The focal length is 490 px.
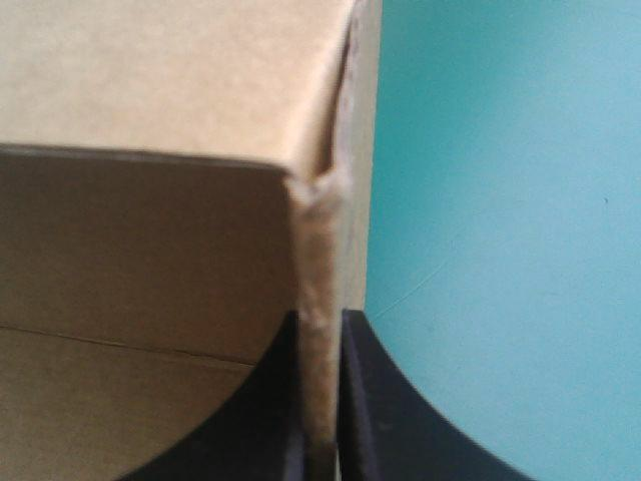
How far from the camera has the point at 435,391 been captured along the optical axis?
226 mm

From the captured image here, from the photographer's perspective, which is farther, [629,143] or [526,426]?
[629,143]

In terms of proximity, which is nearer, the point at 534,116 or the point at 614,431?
the point at 614,431

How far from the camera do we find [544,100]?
1.005 ft

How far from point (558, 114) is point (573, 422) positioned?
17.6cm

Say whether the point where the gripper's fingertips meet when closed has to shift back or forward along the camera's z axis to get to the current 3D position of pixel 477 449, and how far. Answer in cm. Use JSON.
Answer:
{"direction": "back", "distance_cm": 5.5}

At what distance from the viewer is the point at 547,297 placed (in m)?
0.24

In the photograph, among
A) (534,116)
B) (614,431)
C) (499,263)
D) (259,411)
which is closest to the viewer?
(259,411)

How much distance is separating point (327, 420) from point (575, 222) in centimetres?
21.0

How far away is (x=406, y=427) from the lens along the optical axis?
73 millimetres

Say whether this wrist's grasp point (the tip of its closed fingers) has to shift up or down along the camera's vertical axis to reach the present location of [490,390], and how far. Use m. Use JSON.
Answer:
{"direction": "down", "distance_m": 0.045}

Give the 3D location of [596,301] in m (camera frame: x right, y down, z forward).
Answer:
(0.131, 0.040, 0.237)

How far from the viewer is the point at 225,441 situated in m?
0.07

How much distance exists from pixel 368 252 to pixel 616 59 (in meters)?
0.20

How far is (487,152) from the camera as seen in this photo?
29.2 cm

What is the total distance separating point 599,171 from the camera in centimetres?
27.4

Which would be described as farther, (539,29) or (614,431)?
(539,29)

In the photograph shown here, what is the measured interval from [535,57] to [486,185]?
0.358 feet

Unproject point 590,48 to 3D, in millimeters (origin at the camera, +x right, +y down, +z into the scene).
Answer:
(175, -109, 324)

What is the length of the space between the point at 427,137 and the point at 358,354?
0.752ft

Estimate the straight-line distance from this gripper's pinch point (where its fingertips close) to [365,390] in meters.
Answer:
0.04

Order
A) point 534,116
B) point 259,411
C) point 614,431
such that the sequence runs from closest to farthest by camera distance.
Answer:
1. point 259,411
2. point 614,431
3. point 534,116

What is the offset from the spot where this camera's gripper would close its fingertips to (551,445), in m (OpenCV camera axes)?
(0.095, 0.063, 0.085)

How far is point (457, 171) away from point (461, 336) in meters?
0.10

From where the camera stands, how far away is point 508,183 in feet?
0.91

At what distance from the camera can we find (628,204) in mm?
261

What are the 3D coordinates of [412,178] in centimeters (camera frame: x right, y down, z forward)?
(5.4, -2.2, 29.0)
